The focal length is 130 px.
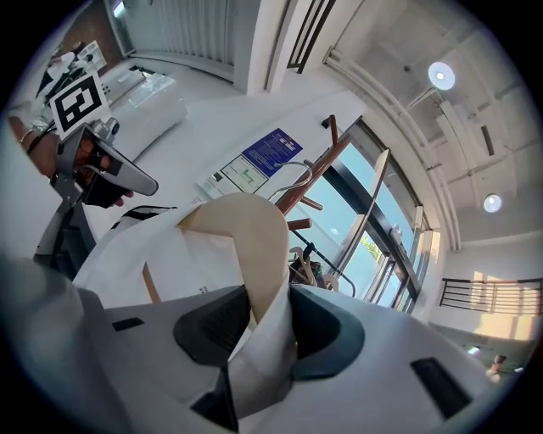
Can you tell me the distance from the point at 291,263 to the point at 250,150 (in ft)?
2.945

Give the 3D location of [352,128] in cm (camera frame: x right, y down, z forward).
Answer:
(157.8, -178.2, 199.8)

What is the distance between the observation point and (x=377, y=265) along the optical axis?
154.0cm

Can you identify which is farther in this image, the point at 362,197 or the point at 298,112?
the point at 362,197

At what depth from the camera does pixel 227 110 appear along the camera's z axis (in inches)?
37.39

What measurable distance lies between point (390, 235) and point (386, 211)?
1.582ft

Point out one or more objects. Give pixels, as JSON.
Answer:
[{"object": "hanger", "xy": [247, 237]}]

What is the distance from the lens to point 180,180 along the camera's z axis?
0.781 metres

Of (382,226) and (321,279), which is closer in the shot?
(321,279)

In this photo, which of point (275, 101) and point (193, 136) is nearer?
point (193, 136)

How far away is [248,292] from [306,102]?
182.5 cm

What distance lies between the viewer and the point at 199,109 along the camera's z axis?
0.890 m

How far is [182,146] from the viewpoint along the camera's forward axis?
81.4 centimetres

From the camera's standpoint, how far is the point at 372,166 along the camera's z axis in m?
1.966

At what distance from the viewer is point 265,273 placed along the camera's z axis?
0.096 meters

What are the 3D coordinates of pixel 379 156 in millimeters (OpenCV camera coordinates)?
(2269, -1315, 2107)

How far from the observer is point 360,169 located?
1802mm

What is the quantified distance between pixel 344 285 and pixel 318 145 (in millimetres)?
1405
